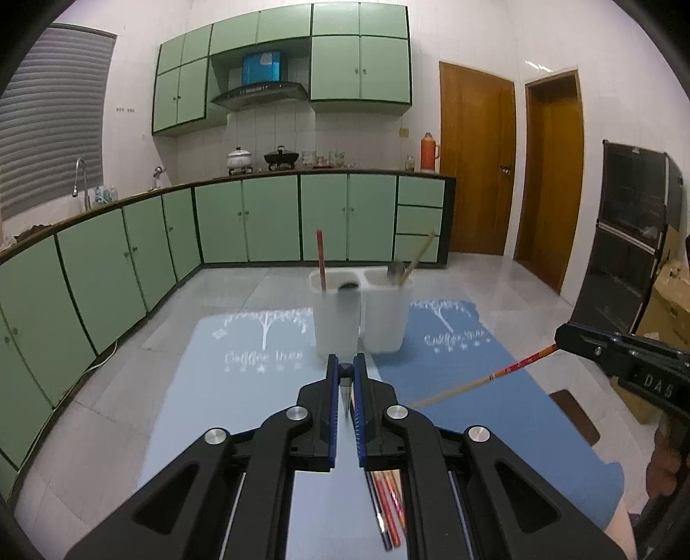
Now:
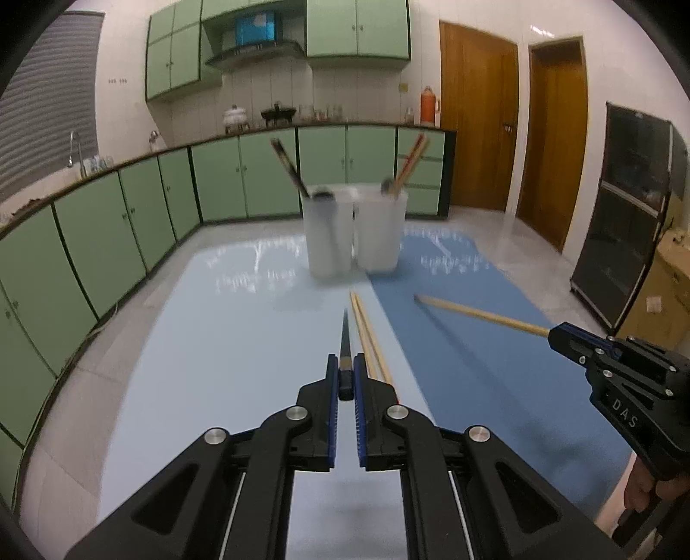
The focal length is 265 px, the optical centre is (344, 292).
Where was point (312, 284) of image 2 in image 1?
[318, 364]
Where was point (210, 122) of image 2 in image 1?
[214, 160]
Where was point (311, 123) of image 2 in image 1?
[313, 169]
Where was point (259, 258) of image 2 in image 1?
[266, 332]
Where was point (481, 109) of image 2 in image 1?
[479, 152]
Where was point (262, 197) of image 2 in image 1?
[263, 242]
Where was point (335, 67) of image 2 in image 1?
[338, 112]
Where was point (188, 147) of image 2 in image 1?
[191, 187]
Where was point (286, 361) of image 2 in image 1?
hidden
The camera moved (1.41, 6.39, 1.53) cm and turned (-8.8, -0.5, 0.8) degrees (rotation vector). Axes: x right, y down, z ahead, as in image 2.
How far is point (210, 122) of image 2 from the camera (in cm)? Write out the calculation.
Same point in image 1: (214, 160)
Lens distortion: too large to triangulate
Depth by eye ~ 198.0 cm
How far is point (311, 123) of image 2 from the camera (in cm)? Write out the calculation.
Same point in image 1: (313, 169)
Lens distortion: too large to triangulate
Depth by eye ~ 164.9 cm
